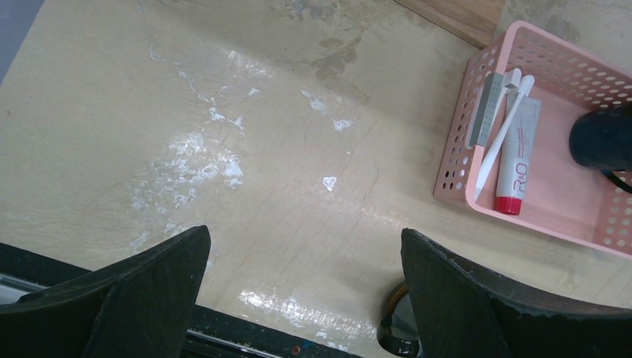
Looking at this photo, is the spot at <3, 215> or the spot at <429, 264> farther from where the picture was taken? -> spot at <3, 215>
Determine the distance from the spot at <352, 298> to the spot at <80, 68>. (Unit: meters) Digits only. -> 0.385
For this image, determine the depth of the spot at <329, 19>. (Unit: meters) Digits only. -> 0.378
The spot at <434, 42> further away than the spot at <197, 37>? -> Yes.
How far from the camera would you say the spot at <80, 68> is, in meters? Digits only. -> 0.322
